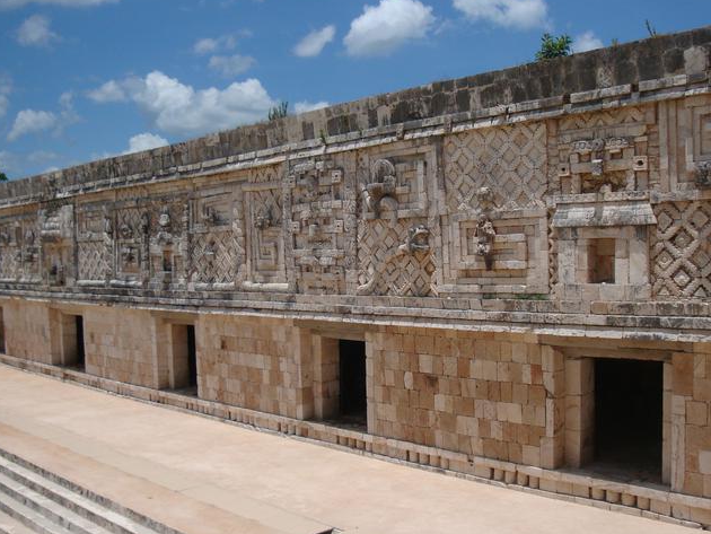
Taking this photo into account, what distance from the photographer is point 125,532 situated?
615 cm

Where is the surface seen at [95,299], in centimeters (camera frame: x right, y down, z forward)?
(-482, 61, 1319)

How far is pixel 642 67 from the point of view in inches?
234

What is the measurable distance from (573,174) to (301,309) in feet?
13.1

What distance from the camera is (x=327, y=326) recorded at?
8.76 meters

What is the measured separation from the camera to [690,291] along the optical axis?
5.70 metres

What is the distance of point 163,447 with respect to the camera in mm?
8968

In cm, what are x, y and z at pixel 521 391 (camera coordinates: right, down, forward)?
(159, 119, 672)

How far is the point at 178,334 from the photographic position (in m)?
12.0

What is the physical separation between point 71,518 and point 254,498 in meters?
1.73

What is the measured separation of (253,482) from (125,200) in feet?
22.4

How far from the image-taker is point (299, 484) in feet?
23.7

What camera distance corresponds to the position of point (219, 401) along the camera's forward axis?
10.5 m

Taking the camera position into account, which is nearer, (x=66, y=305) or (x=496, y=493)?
(x=496, y=493)

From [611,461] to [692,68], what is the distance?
3682 mm

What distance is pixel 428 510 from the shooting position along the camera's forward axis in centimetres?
630

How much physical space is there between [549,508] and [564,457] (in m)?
0.62

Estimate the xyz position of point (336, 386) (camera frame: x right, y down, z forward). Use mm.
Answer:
(-243, 1569, 9268)

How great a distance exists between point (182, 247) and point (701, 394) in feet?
26.2

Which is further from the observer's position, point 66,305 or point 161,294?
point 66,305

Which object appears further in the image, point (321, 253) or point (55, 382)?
point (55, 382)

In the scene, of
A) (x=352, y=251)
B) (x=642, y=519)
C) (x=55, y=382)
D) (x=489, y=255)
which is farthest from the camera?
(x=55, y=382)

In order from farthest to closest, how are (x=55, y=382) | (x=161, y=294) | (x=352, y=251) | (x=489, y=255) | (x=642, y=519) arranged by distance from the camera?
(x=55, y=382)
(x=161, y=294)
(x=352, y=251)
(x=489, y=255)
(x=642, y=519)
